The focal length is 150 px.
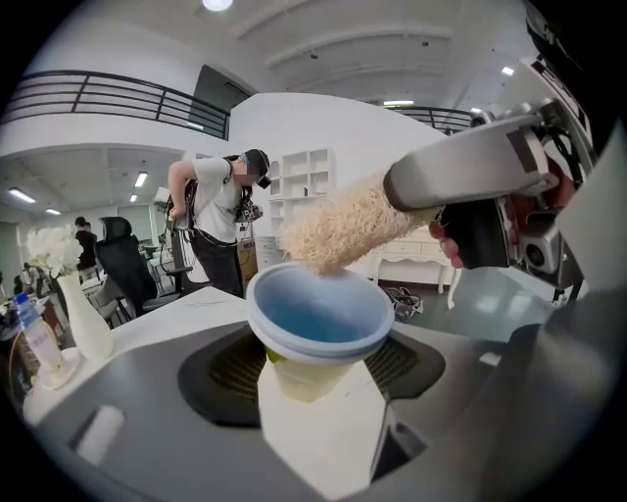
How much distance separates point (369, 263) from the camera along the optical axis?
201.7 cm

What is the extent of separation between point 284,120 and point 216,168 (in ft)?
7.570

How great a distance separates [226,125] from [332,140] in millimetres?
2804

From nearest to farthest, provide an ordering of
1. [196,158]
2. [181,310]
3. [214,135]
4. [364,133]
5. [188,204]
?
1. [181,310]
2. [188,204]
3. [364,133]
4. [196,158]
5. [214,135]

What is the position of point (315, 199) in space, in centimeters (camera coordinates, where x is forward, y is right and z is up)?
(215.7, 5.7, 74.1)

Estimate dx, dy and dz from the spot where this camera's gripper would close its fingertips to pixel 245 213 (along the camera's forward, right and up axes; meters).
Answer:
(0.835, -0.464, 0.296)

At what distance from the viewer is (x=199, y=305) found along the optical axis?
395 millimetres

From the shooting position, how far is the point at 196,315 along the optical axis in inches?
13.59

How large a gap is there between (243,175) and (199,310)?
0.743 meters

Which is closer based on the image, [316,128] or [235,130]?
[316,128]

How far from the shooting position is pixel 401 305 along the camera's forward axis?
136.5 cm

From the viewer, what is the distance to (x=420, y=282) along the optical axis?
5.913 feet

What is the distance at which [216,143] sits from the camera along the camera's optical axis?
2393 millimetres

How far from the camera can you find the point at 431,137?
4.409ft

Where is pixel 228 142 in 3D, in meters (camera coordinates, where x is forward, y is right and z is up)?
(2.662, -1.888, 2.407)

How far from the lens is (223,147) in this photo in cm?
258.5

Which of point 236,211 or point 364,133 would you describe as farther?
point 364,133

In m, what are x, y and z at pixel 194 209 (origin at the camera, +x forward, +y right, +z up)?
(0.752, -0.722, 0.242)

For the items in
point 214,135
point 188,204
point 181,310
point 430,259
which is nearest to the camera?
point 181,310

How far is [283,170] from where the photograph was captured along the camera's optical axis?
6.659 ft

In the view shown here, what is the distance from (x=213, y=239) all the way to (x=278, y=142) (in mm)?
2267

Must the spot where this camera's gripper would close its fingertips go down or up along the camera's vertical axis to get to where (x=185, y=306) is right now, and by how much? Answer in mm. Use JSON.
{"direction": "down", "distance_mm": 136}

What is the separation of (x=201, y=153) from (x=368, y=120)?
2.999 meters

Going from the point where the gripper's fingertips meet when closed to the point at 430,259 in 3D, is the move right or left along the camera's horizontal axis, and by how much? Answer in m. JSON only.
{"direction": "right", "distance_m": 1.276}

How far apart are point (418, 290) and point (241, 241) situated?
267.0 centimetres

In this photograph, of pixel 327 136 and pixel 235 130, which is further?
pixel 235 130

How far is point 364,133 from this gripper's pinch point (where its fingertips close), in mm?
2391
